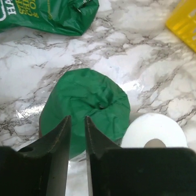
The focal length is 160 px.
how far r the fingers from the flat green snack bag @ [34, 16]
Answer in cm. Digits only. 21.9
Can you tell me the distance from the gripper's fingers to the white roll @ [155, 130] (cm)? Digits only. 13.2
